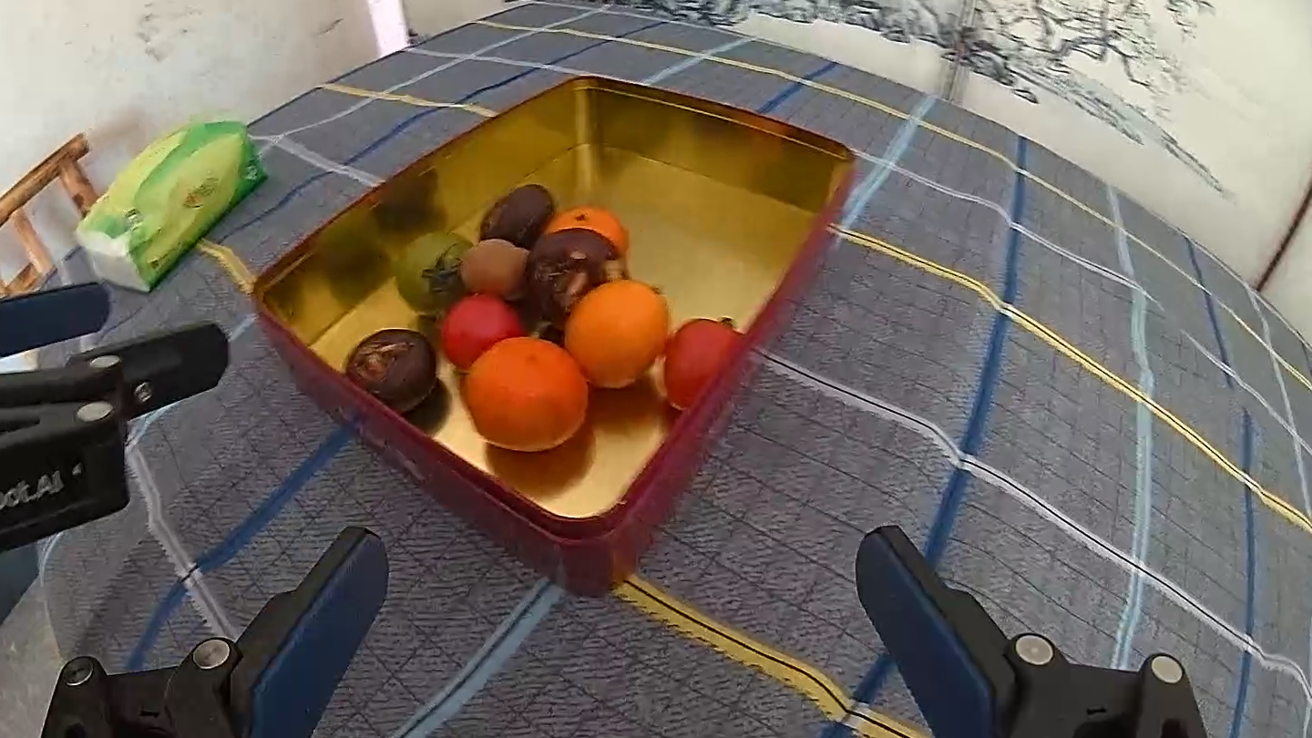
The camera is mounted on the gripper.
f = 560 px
Question: Check whether the orange measures more than 6 cm from side to side.
Answer: No

Question: For this image, determine the depth of the orange. Tell me briefly.
Answer: That's 17.6 cm.

Question: distance from camera to the tin? Tell me briefly.
Answer: Roughly 15.0 cm from the viewpoint.

